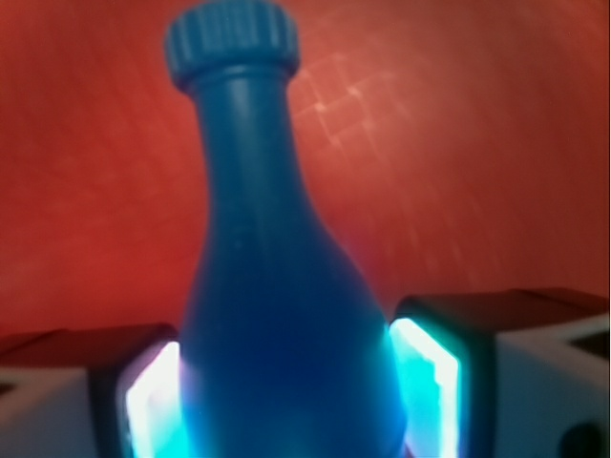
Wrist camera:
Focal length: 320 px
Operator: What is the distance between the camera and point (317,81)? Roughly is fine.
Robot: ~3 inches
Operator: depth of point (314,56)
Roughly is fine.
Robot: ~3 inches
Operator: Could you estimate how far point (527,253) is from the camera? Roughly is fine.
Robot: ~4 inches
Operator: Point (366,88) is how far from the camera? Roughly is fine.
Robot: ~3 inches
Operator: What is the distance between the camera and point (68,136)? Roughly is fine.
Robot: ~4 inches
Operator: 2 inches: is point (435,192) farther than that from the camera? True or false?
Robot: true
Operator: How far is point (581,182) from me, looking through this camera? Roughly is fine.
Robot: ~3 inches
